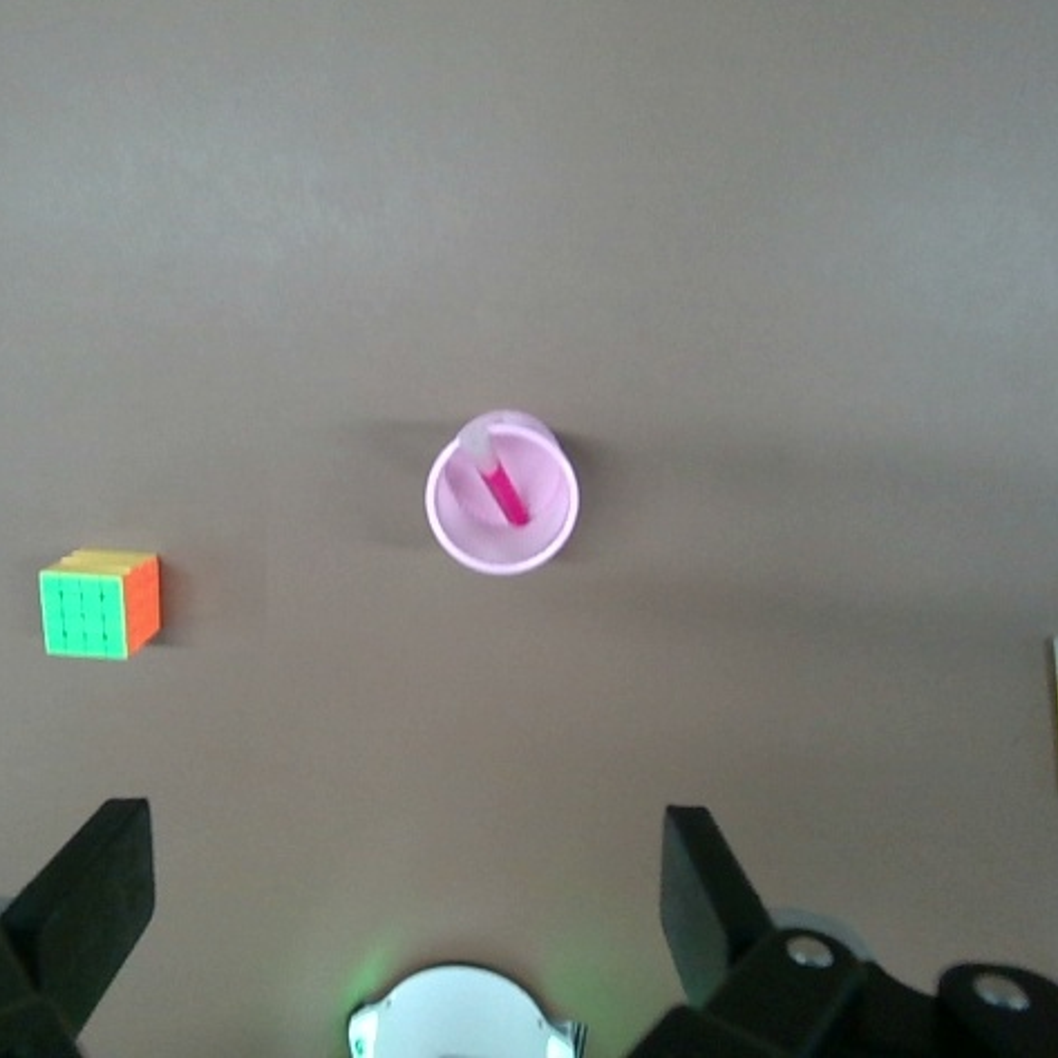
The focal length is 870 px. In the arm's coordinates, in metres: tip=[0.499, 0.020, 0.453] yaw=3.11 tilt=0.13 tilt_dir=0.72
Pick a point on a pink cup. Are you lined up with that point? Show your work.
Pink cup: pixel (473, 531)
Spot straight below the gripper: (509, 510)
Gap right in the picture ≈ -0.024 m
Gap up in the picture ≈ -0.013 m
Picture right, in the arm's axes = (cos(yaw), sin(yaw)) = (cos(3.11), sin(3.11)) = (-1.000, 0.032)
Picture up, in the arm's axes = (-sin(yaw), cos(yaw)) = (-0.032, -1.000)
Move = gap right × picture right + gap up × picture up = -0.024 × (-1.000, 0.032) + (-0.013) × (-0.032, -1.000) = (0.024, 0.012) m
Target = tip + move = (0.499, 0.020) + (0.024, 0.012) = (0.523, 0.032) m
Length of the move = √(0.024² + 0.012²) = 0.027 m
Lined up (within 0.02 m)? 0.027 ≥ 0.02, so no
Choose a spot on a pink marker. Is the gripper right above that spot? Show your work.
Pink marker: pixel (473, 437)
Spot straight below the gripper: (509, 510)
Gap right in the picture ≈ -0.017 m
Gap up in the picture ≈ 0.054 m
Picture right, in the arm's axes = (cos(yaw), sin(yaw)) = (cos(3.11), sin(3.11)) = (-1.000, 0.032)
Picture up, in the arm's axes = (-sin(yaw), cos(yaw)) = (-0.032, -1.000)
Move = gap right × picture right + gap up × picture up = -0.017 × (-1.000, 0.032) + 0.054 × (-0.032, -1.000) = (0.015, -0.055) m
Target = tip + move = (0.499, 0.020) + (0.015, -0.055) = (0.514, -0.035) m
Length of the move = √(0.015² + (-0.055)²) = 0.057 m
Lined up (within 0.02 m)? 0.057 ≥ 0.02, so no
